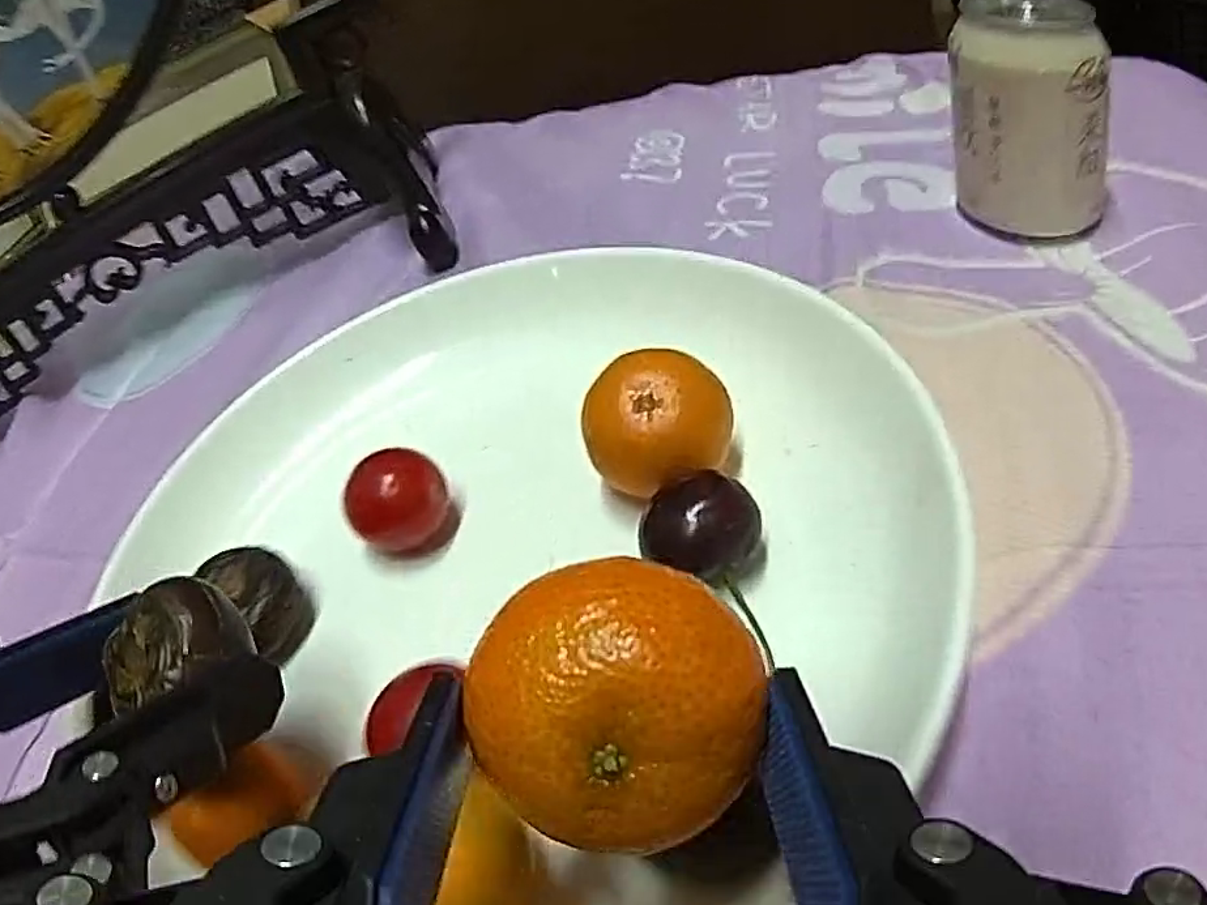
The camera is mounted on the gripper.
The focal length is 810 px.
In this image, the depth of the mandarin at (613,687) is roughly 10.1 centimeters.
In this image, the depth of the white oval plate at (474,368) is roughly 28.2 centimeters.
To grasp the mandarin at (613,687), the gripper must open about 4.2 centimeters.
